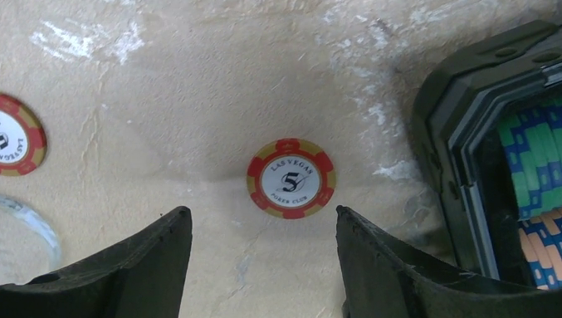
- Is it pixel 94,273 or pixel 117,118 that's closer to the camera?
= pixel 94,273
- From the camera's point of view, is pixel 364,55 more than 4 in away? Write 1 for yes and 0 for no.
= 1
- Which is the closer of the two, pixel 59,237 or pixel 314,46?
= pixel 314,46
